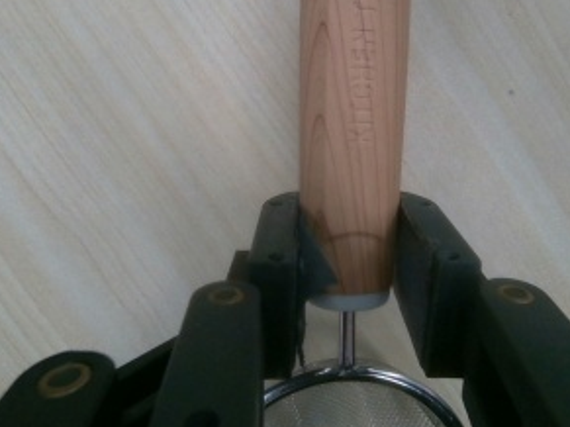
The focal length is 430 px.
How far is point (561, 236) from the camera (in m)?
0.14
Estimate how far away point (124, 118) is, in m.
0.13
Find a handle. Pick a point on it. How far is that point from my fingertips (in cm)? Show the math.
Where the fingertips would meet: at (340, 222), depth ≈ 11.2 cm
Handle: at (355, 89), depth ≈ 8.6 cm
Forward = object depth - fingertip depth = 8.6 - 11.2 = -2.6 cm
Right of the fingertips ≈ 0.1 cm
Down from the fingertips ≈ -2.8 cm
Total distance = √(forward² + right² + down²) = √((-2.6)² + 0.1² + (-2.8)²) = 3.8 cm
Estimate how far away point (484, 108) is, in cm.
13.5
